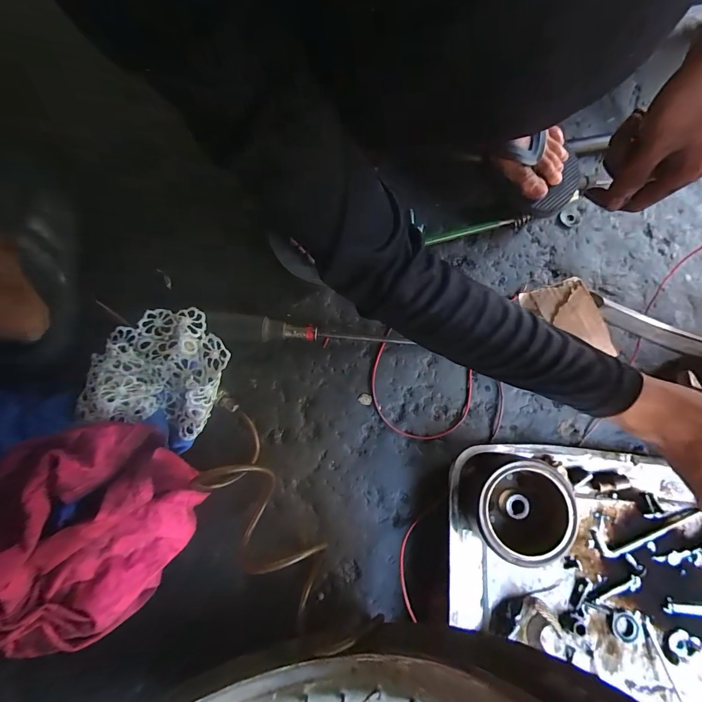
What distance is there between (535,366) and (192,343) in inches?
14.31

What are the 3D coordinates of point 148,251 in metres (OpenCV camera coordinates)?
(-0.350, -0.173, 0.621)

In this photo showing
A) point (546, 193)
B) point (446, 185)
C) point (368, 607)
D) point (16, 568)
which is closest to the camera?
point (16, 568)

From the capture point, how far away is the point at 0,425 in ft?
1.334

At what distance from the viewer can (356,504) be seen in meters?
0.436

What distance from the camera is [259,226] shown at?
463mm

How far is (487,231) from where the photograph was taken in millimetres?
501

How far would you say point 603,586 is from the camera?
415mm

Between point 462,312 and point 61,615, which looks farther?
point 61,615

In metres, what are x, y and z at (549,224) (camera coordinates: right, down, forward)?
(0.279, -0.178, 0.503)

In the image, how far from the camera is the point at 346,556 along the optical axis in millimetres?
425

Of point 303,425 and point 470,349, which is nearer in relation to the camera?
point 470,349

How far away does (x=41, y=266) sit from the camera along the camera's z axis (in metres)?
0.403

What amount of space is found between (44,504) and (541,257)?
2.111 ft

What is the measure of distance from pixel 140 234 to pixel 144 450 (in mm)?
390

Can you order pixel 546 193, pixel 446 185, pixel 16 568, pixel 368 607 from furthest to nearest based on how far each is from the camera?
pixel 446 185
pixel 546 193
pixel 368 607
pixel 16 568

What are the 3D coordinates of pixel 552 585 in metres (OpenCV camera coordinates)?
(0.233, 0.271, 0.415)

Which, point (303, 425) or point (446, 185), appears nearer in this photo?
point (303, 425)

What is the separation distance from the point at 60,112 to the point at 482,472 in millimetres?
766

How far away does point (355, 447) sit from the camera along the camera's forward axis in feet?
1.470

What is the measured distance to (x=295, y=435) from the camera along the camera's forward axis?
0.449 meters

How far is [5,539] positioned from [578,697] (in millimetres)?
576
